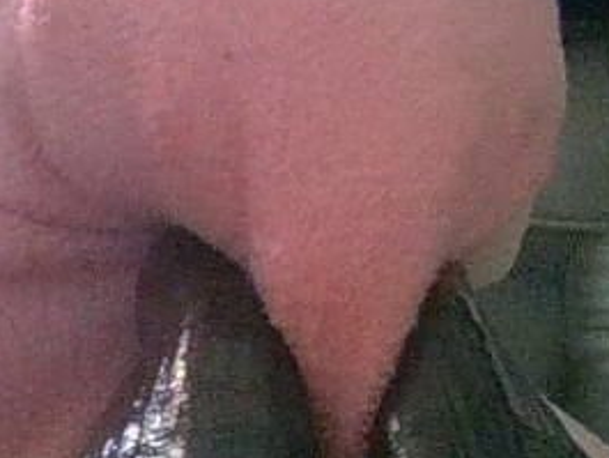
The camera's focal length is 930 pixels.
Now find how far the pink cloth at <242, 49> is from pixel <417, 238>. (in cm) A rough figure will do.
Answer: 2 centimeters
How far away does the pink cloth at <242, 49> sit from the point where this was shot? (in cm) A rough figure will do.
Answer: 8 centimeters
Estimate the distance from the camera to pixel <21, 403>. (in cm) A rough figure will do.
Answer: 9 centimeters
So how far away from us is pixel <129, 60> in this picture? (in cm) A rough figure will do.
Answer: 8 centimeters
How far back from the lens is pixel <380, 155>? (in cm) A rough figure will do.
Answer: 7 centimeters
How far back from the lens is pixel <207, 3>? (in cm) A rough figure will do.
Answer: 8 centimeters
Compute the depth of pixel <267, 325> in camera coordinates. (in cm) A rough figure will do.
Answer: 7 centimeters
How far would I have to move to get from pixel <21, 403> to pixel <380, 155> in a straight line? (in cm) A rough figure will do.
Answer: 5 centimeters
